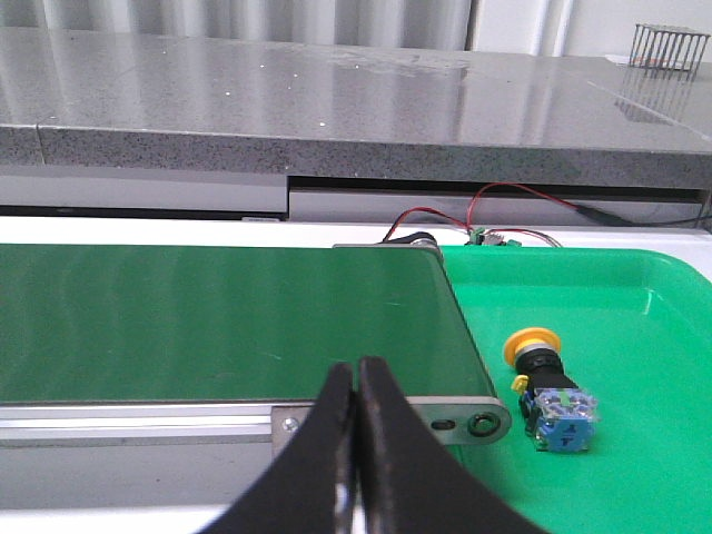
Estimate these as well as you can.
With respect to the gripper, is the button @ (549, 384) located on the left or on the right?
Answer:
Should be right.
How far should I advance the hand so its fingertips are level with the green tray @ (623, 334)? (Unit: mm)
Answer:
Roughly 251 mm.
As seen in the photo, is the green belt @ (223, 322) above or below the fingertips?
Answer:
In the photo, the green belt @ (223, 322) is above the fingertips.
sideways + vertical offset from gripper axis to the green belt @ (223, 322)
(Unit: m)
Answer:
Move 0.072 m to the left and 0.065 m down.
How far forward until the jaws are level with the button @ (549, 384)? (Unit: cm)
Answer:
Close to 16.8 cm.
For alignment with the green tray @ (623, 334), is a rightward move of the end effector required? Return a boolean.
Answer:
true
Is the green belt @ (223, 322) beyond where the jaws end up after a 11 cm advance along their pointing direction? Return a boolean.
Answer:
true
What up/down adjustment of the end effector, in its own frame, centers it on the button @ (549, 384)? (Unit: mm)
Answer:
In the gripper frame, the vertical correction needed to align with the button @ (549, 384) is 109 mm down.
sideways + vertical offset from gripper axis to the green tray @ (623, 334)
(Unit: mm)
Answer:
The alignment correction needed for the green tray @ (623, 334) in the gripper frame is 194 mm to the right and 123 mm down.
